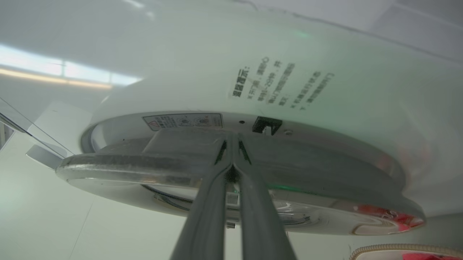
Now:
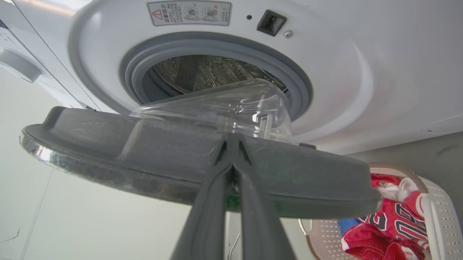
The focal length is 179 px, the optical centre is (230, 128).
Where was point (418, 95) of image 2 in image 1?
out of view
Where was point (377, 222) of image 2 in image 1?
out of view
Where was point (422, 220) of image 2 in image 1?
out of view
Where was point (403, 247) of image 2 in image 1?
out of view
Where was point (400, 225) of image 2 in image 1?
out of view
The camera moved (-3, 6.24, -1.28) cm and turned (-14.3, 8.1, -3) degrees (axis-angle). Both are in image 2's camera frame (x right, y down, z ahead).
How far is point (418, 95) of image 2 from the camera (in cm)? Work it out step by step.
Match in image 1: out of view, so can't triangulate
Depth ≈ 23.2 cm
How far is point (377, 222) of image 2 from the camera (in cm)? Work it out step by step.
Match in image 1: out of view, so can't triangulate
Depth ≈ 38.0 cm
